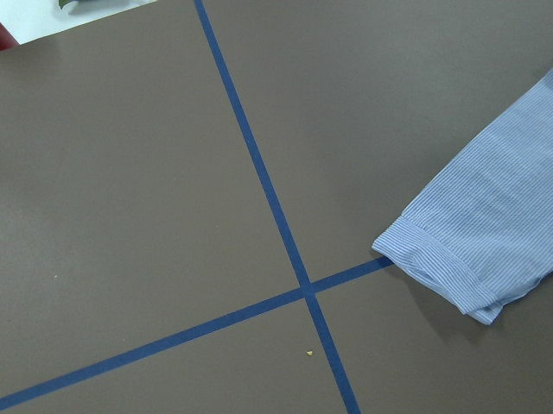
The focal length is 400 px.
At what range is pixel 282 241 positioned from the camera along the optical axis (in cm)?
38.3

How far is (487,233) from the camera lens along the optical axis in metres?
0.37

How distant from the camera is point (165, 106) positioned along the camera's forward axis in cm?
44.6

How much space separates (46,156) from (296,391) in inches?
13.85

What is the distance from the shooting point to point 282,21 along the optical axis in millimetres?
479

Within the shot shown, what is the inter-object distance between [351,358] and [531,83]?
34.7 centimetres

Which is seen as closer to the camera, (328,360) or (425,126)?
(328,360)

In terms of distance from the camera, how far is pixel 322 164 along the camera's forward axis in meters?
0.41

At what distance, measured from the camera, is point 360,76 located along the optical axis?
17.49 inches

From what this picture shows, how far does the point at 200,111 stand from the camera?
44.1 centimetres

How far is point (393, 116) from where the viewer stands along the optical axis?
1.390 feet

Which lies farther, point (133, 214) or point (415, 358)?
point (133, 214)

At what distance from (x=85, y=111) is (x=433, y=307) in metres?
0.41

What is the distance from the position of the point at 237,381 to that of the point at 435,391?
0.17 metres

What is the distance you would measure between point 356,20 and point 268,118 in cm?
16.7

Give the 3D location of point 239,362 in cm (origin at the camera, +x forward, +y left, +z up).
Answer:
(34.7, 3.2, -13.2)

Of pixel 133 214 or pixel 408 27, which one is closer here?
pixel 133 214

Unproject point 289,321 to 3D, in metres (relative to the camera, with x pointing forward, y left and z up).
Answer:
(0.356, -0.011, -0.099)

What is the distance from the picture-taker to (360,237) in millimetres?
380

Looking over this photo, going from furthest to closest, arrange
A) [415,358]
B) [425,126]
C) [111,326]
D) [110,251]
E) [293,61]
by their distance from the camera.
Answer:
1. [293,61]
2. [425,126]
3. [110,251]
4. [111,326]
5. [415,358]

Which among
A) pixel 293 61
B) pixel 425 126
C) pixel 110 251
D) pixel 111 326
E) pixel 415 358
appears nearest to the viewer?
pixel 415 358

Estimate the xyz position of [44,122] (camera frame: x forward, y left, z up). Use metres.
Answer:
(0.449, 0.260, 0.098)

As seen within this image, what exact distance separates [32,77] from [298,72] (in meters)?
0.31
